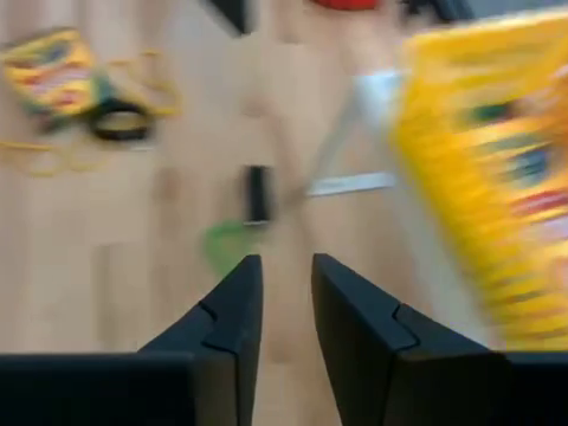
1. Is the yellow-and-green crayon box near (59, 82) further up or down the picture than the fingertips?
In the picture, the yellow-and-green crayon box near (59, 82) appears further up.
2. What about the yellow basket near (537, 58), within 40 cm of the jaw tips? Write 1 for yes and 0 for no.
1
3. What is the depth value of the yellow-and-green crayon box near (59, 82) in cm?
Around 34.2 cm.
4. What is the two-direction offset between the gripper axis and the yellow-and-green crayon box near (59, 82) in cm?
18.9 cm to the left and 4.4 cm up should do it.
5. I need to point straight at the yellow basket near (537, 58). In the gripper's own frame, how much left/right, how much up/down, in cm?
The in-plane displacement from the gripper axis to the yellow basket near (537, 58) amounts to 13.0 cm to the right and 6.0 cm up.
